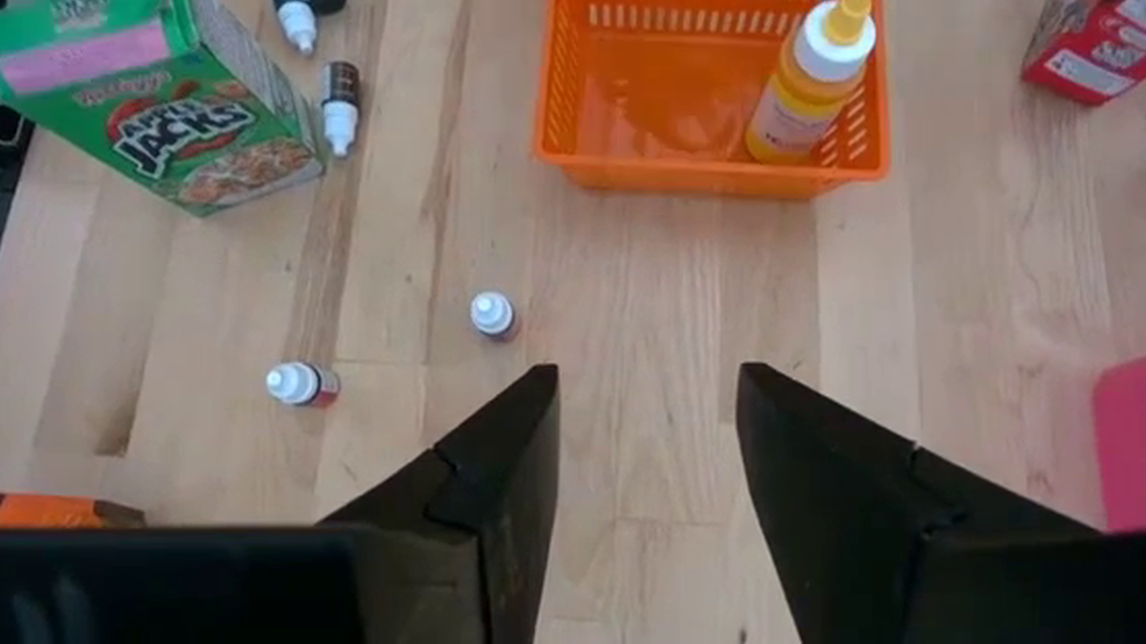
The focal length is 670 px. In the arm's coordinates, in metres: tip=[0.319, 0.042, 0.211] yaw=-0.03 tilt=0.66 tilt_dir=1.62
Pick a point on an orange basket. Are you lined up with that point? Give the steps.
Orange basket: pixel (639, 87)
Where the gripper would land if lowered vertically: (633, 452)
Offset right in the picture ≈ 0.007 m
Offset up in the picture ≈ 0.186 m
Picture right, in the arm's axes = (cos(yaw), sin(yaw)) = (cos(-0.03), sin(-0.03)) = (1.000, -0.030)
Picture up, in the arm's axes = (-sin(yaw), cos(yaw)) = (0.030, 1.000)
Move = offset right * picture right + offset up * picture up = 0.007 * (1.000, -0.030) + 0.186 * (0.030, 1.000) = (0.013, 0.186) m
Goal = tip + move = (0.319, 0.042) + (0.013, 0.186) = (0.332, 0.228) m
Distance to move = sqrt(0.013^2 + 0.186^2) = 0.186 m
Lined up (within 0.02 m)? 0.186 >= 0.02, so no
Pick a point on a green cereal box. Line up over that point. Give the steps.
Green cereal box: pixel (147, 85)
Where the gripper would land if lowered vertically: (633, 452)
Offset right in the picture ≈ -0.179 m
Offset up in the picture ≈ 0.127 m
Picture right, in the arm's axes = (cos(yaw), sin(yaw)) = (cos(-0.03), sin(-0.03)) = (1.000, -0.030)
Picture up, in the arm's axes = (-sin(yaw), cos(yaw)) = (0.030, 1.000)
Move = offset right * picture right + offset up * picture up = -0.179 * (1.000, -0.030) + 0.127 * (0.030, 1.000) = (-0.175, 0.132) m
Goal = tip + move = (0.319, 0.042) + (-0.175, 0.132) = (0.144, 0.174) m
Distance to move = sqrt((-0.175)^2 + 0.132^2) = 0.219 m
Lined up already (within 0.02 m)? 0.219 >= 0.02, so no
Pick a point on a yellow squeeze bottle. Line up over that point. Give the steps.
Yellow squeeze bottle: pixel (812, 71)
Where the gripper would land if lowered vertically: (633, 452)
Offset right in the picture ≈ 0.072 m
Offset up in the picture ≈ 0.138 m
Picture right, in the arm's axes = (cos(yaw), sin(yaw)) = (cos(-0.03), sin(-0.03)) = (1.000, -0.030)
Picture up, in the arm's axes = (-sin(yaw), cos(yaw)) = (0.030, 1.000)
Move = offset right * picture right + offset up * picture up = 0.072 * (1.000, -0.030) + 0.138 * (0.030, 1.000) = (0.076, 0.136) m
Goal = tip + move = (0.319, 0.042) + (0.076, 0.136) = (0.395, 0.178) m
Distance to move = sqrt(0.076^2 + 0.136^2) = 0.156 m
Lined up already (within 0.02 m)? 0.156 >= 0.02, so no
